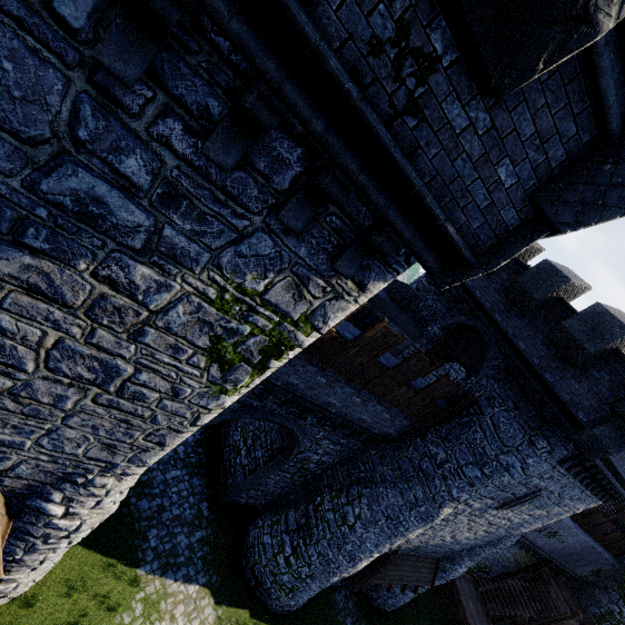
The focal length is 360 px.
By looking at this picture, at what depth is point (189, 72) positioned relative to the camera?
309cm

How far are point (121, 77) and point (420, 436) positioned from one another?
14621 millimetres

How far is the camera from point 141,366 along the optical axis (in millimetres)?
5273

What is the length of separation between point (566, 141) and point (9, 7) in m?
4.92

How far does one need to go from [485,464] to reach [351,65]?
43.3 ft

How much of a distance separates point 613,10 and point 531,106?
866mm

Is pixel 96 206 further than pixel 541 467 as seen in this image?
No

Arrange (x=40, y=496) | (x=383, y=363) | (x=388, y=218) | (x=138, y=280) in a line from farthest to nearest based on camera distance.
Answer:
(x=383, y=363)
(x=40, y=496)
(x=138, y=280)
(x=388, y=218)

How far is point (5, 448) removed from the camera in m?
5.93

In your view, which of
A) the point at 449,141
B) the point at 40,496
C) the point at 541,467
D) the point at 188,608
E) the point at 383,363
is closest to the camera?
the point at 449,141

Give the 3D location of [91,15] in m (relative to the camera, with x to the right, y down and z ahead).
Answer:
(-1.69, -2.27, 2.73)

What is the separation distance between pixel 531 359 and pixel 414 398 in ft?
14.1

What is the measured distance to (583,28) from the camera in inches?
102

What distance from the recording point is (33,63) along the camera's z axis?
9.30 ft

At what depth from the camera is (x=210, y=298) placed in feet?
15.4

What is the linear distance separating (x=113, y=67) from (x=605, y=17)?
3573 millimetres

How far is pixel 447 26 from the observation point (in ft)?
9.33

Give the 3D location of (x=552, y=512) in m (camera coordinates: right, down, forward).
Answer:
(10.95, 9.17, 16.43)

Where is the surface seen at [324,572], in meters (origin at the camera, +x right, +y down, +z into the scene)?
(0.46, 10.62, 14.27)

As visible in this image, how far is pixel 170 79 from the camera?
3.09 meters

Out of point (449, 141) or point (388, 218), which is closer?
point (449, 141)

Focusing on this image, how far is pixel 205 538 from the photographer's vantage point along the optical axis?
14.8 metres
